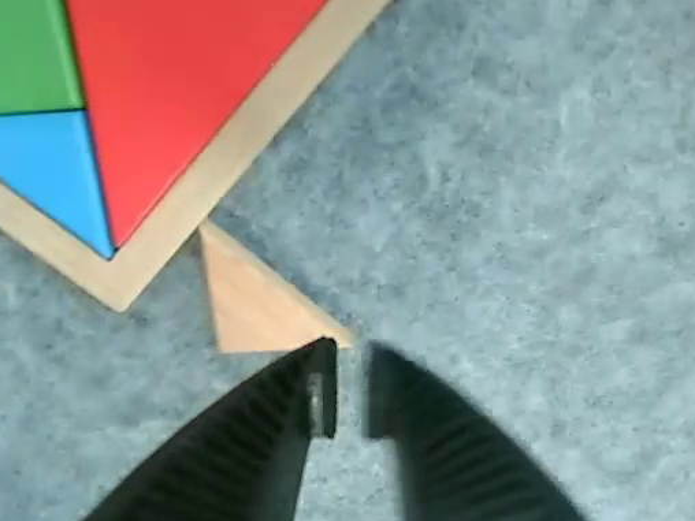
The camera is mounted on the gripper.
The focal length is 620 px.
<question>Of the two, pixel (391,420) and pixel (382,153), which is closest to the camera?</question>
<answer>Pixel (391,420)</answer>
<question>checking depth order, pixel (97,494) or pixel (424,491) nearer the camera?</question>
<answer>Pixel (424,491)</answer>
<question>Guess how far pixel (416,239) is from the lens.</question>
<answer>155 millimeters</answer>
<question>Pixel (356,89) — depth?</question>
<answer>143 millimeters</answer>
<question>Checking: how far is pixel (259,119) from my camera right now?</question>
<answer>138 millimeters</answer>
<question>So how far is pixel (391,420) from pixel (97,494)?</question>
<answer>114 millimeters</answer>
